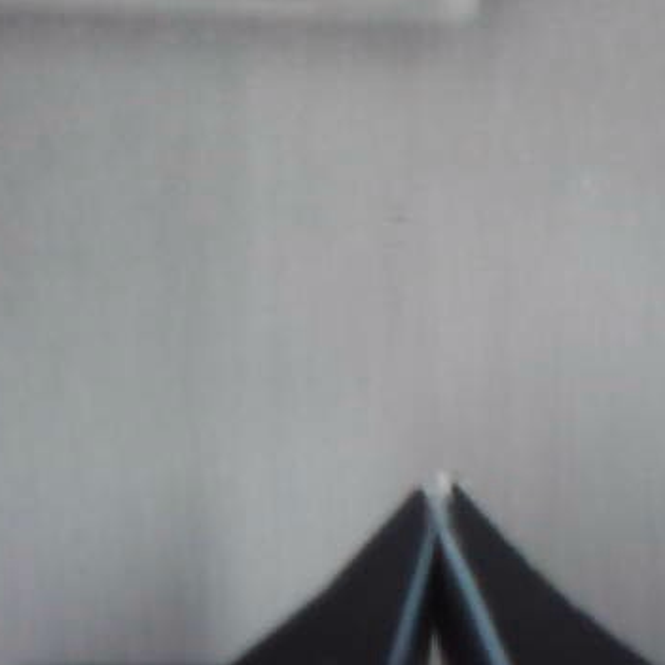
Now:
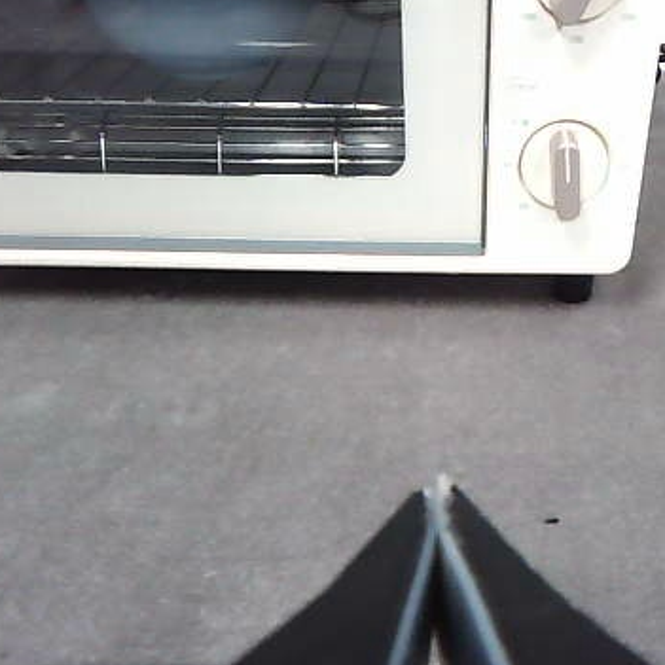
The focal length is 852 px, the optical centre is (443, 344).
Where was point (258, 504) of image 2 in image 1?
[66, 278]
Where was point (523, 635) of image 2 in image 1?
on the gripper
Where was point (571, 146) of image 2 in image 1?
out of view
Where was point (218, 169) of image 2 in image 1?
out of view
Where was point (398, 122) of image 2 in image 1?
out of view
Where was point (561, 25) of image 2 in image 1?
out of view
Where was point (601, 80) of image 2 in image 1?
out of view
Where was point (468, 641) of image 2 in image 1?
on the gripper
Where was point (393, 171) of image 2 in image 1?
out of view
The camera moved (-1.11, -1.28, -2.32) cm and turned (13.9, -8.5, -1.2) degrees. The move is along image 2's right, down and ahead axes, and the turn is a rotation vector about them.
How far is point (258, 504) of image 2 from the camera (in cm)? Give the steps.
In image 1: (66, 278)
Lens distortion: small
Without the rotation = (66, 278) rotated by (-13.9, 8.5, 1.2) degrees = (206, 478)
Shift in x = 206 - 258 = -52 px
Pixels from centre = 206 - 443 = -237 px
Depth = (focal length × move right - pixels from centre × move ahead) / shift = (852 × (-1.11) - (-237) × (-2.32)) / (-52) = (-945.72 - 549.84) / (-52) = -1495.56 / (-52) = 28.8 cm
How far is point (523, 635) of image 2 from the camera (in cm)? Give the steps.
In image 1: it moves with the camera, so can't triangulate
Depth by eye ≈ 8.6 cm
